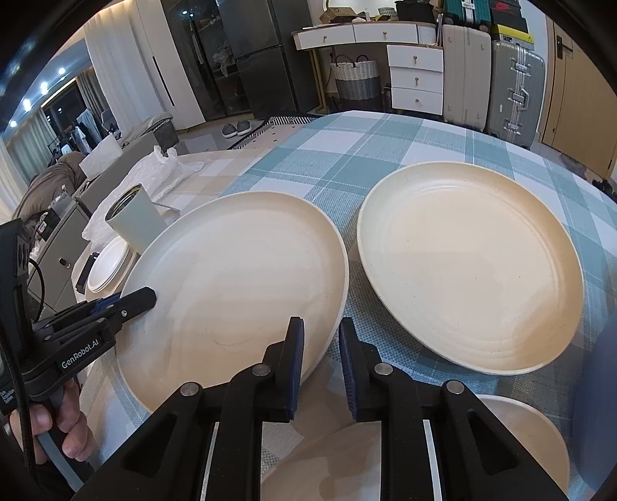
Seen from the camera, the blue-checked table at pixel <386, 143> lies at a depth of 0.323 m.
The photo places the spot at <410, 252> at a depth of 0.187 m.
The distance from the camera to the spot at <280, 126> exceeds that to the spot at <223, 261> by 1.567 m.
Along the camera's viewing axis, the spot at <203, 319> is 0.172 m out.
